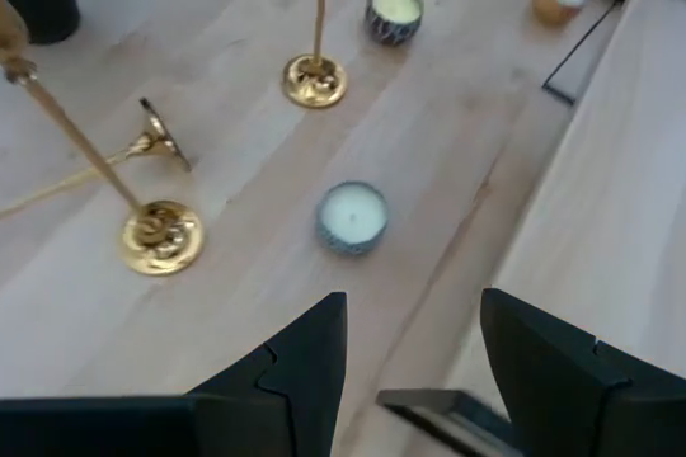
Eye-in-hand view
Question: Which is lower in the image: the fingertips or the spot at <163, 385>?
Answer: the spot at <163, 385>

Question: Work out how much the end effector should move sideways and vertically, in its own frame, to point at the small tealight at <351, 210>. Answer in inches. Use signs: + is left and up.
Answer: [1.2, -1.9]

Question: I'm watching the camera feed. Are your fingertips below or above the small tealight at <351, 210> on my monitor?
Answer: below

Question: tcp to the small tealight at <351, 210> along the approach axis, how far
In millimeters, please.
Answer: 244

